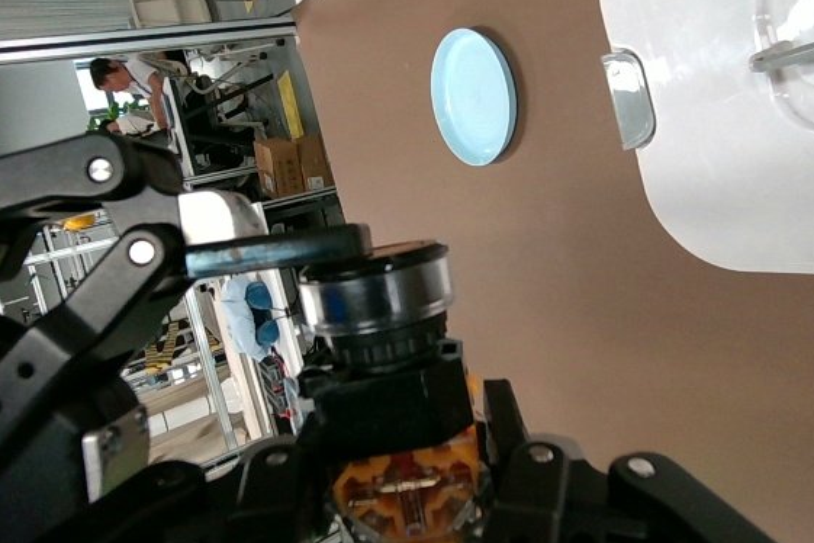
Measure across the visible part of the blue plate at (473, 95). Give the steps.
Actual size ≈ 18.2 cm
Edge pixels: (473, 31), (473, 164)
Apparent size = 164 - 31 = 133 px
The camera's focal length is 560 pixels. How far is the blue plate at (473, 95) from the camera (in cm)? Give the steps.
Distance = focal length × actual size / apparent size = 560 × 18.2 / 133 = 76.6 cm
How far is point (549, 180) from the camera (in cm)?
68.9
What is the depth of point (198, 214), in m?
0.107
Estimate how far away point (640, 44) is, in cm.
34.8
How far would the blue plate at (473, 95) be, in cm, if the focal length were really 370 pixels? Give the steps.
Distance = focal length × actual size / apparent size = 370 × 18.2 / 133 = 50.6 cm
